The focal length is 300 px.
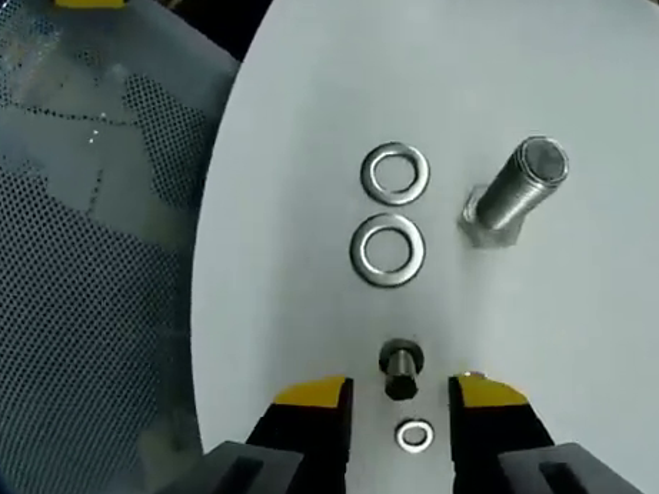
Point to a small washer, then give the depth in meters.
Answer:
(413, 437), 0.128 meters

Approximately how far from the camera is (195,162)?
0.713 ft

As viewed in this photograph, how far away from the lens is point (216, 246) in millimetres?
171

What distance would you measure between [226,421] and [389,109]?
0.686 feet

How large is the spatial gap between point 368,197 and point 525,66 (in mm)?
156

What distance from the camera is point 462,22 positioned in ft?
0.569

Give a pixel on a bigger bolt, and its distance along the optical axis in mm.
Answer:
(511, 196), 96 mm

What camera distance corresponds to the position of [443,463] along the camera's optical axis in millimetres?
121

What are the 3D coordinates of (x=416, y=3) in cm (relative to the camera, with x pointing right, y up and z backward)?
(6.1, 20.7, -18.6)

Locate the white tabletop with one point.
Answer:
(653, 274)

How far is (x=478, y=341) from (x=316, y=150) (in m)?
0.137

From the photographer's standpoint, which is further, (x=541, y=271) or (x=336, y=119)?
(x=336, y=119)

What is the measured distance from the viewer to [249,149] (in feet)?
0.593

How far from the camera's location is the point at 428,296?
0.141m

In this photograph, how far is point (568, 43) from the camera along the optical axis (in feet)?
0.499

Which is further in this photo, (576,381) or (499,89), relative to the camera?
(499,89)

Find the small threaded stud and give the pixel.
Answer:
(402, 363)

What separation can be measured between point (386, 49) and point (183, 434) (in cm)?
30.2

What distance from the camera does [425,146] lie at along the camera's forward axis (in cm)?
15.7

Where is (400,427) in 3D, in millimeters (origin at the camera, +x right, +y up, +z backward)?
(32, -92, -130)
